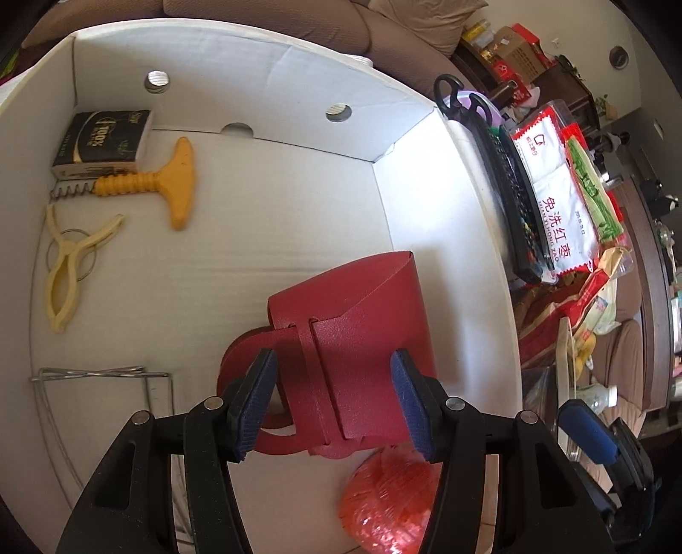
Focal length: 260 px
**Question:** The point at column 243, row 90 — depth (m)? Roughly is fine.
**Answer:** 0.14 meters

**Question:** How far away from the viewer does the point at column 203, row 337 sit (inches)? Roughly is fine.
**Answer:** 6 inches

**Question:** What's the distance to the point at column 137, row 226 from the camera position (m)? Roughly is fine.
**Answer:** 0.14 meters

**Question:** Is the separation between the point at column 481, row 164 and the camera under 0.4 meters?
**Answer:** yep

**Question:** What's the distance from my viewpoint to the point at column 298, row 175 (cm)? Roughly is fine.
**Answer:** 21 centimeters

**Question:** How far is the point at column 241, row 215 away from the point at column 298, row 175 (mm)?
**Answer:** 66 millimeters

